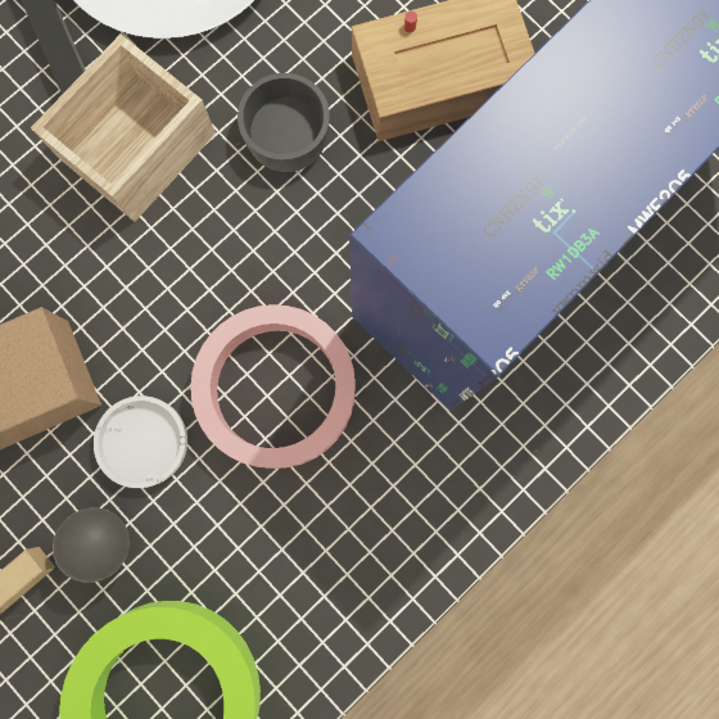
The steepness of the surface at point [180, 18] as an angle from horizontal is 23 deg.
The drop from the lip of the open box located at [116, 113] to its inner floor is 4 cm.
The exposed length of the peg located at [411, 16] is 1 cm.
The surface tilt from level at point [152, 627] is 0 deg.
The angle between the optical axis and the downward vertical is 9 deg.
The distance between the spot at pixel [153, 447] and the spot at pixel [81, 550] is 8 cm.
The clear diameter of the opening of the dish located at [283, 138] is 5 cm.
